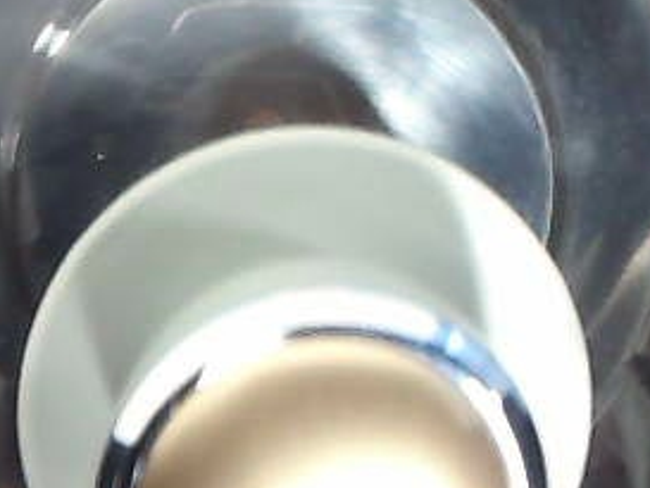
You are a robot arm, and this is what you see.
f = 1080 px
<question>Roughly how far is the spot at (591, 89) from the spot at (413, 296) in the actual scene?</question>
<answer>I'd say 16.0 cm.</answer>
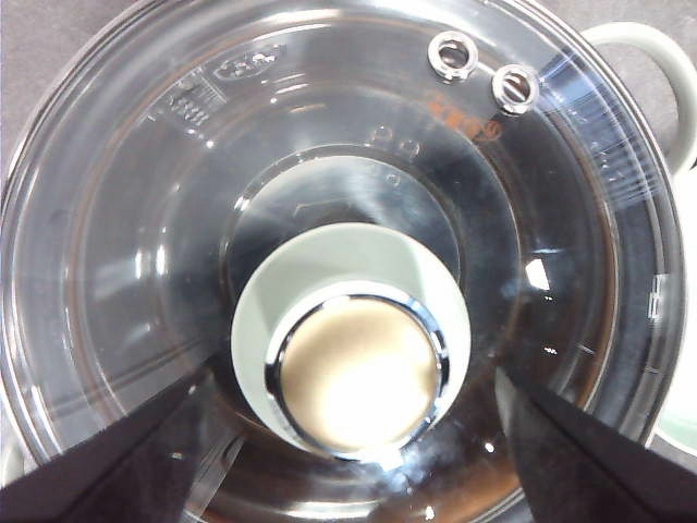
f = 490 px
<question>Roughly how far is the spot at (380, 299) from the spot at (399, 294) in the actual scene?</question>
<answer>I'd say 0.5 cm.</answer>
